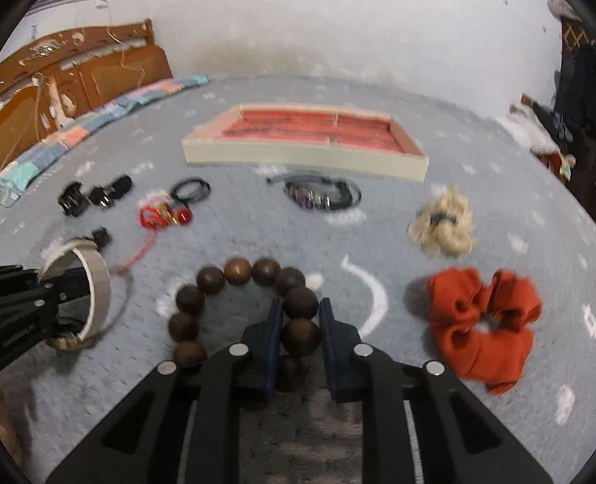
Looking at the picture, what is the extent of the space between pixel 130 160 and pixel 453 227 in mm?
481

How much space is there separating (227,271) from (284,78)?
4.237 feet

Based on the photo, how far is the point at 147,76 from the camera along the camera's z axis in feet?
3.295

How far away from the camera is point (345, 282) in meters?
0.159

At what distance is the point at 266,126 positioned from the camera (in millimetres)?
419

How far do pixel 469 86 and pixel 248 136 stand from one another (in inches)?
62.44

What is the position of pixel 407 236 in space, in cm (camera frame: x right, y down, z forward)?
(9.6, -0.5, 19.6)

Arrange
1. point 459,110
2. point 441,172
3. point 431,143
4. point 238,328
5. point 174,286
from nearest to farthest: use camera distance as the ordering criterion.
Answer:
point 238,328 < point 174,286 < point 441,172 < point 431,143 < point 459,110

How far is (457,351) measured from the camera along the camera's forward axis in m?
0.097

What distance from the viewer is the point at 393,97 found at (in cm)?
82.4

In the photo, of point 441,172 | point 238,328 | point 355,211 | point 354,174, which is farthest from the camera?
point 441,172

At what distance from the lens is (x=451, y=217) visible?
0.181 meters

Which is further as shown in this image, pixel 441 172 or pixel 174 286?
pixel 441 172

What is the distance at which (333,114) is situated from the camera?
1.451 feet

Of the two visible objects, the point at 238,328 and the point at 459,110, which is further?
the point at 459,110

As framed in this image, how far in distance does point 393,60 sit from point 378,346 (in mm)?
1569

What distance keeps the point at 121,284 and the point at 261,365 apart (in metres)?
0.148

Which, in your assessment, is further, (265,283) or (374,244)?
(374,244)

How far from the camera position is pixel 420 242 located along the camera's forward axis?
18.9 cm

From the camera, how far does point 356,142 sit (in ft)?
1.203

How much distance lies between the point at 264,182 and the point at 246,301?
155 millimetres

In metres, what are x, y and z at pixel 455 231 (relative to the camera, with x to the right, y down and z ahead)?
(0.132, -0.009, 0.168)

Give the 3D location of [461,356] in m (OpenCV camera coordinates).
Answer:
(0.087, 0.061, 0.095)
